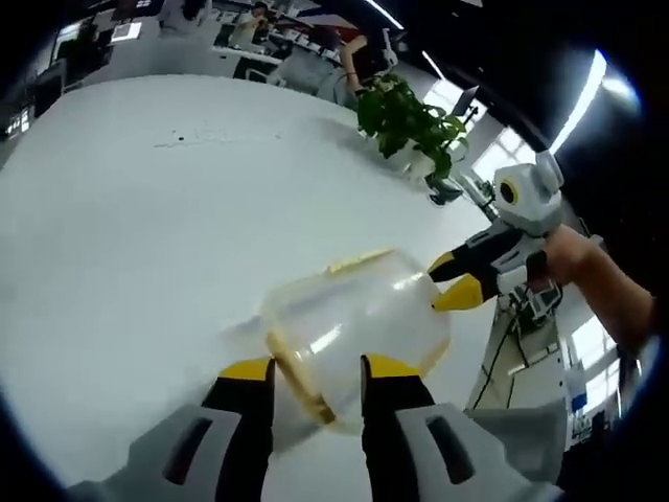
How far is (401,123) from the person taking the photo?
0.510 metres

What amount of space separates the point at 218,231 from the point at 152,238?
0.250 ft

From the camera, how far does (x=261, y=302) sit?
19.6cm

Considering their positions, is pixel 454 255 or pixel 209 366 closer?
pixel 209 366

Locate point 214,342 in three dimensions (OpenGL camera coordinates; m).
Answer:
(-0.092, -0.072, -0.152)

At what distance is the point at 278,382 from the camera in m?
0.157

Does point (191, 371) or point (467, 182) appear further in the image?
point (467, 182)

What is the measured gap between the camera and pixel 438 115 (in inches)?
19.44

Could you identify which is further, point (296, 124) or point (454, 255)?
point (296, 124)

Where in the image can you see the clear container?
(356, 319)

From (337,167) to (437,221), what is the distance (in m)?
0.336

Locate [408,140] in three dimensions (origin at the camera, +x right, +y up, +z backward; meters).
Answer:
(0.231, 0.329, -0.559)

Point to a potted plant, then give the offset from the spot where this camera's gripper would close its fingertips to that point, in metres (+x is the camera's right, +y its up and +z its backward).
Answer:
[412,126], offset (0.228, 0.396, -0.374)

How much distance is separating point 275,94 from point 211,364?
2.876 ft

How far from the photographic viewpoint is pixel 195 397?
0.382 feet

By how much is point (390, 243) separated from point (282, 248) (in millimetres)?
199

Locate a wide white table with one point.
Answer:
(127,230)

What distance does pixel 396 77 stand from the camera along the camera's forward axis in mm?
523

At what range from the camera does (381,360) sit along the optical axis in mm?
102

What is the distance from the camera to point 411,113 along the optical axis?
1.570 ft
